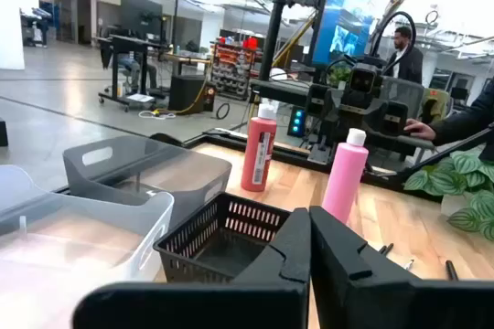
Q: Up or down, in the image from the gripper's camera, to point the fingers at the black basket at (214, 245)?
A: Down
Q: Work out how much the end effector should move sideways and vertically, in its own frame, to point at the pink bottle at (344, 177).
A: 9.5 cm to the right, 12.5 cm down
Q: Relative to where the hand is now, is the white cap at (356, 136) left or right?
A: Right
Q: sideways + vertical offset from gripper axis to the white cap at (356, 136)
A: 11.3 cm to the right, 6.1 cm down
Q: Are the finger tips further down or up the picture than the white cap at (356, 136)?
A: Down
